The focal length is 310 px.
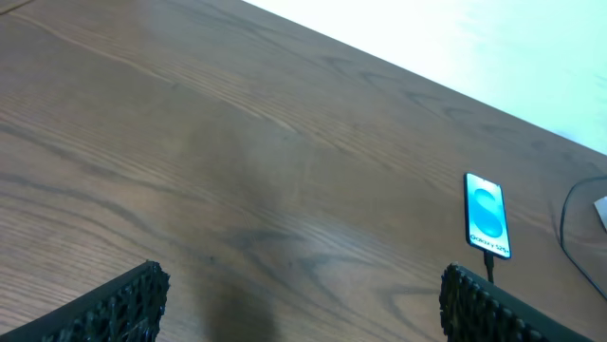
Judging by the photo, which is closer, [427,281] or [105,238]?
[105,238]

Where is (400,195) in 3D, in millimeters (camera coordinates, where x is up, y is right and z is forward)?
(-40, 155, 510)

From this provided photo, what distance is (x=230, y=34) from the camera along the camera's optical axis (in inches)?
24.71

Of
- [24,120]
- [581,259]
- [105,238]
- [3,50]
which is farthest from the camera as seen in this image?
[581,259]

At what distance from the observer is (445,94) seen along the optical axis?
732 mm

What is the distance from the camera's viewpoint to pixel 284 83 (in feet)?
1.925

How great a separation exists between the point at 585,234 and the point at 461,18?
49.1 cm

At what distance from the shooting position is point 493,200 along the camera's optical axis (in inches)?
21.76

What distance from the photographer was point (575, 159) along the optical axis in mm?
736

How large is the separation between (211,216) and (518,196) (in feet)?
1.868

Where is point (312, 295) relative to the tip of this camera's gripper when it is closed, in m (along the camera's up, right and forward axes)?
(-0.118, 0.008, 0.279)

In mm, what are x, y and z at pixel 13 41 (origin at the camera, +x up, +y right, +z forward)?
(196, -444, 463)

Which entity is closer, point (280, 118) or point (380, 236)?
point (380, 236)

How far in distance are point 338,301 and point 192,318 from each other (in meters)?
0.170

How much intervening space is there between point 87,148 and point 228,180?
0.184 metres

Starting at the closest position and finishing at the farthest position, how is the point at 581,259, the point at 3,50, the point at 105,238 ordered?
the point at 105,238
the point at 3,50
the point at 581,259

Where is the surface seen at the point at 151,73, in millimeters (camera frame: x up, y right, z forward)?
(161, -257, 506)

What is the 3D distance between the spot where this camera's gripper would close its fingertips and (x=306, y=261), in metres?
0.313

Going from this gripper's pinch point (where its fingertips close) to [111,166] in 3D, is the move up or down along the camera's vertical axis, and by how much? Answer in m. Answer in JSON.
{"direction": "up", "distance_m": 0.039}

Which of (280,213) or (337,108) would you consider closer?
(280,213)

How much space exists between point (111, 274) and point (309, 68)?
494 mm

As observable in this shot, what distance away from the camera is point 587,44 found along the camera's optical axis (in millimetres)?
624

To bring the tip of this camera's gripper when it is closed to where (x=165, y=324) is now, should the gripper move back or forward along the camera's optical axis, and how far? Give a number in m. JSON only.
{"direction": "forward", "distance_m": 0.220}

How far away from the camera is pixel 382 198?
0.494 m

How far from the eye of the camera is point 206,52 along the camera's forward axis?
57.3 cm

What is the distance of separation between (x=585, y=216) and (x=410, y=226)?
430 millimetres

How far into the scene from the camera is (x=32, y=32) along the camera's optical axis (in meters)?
0.483
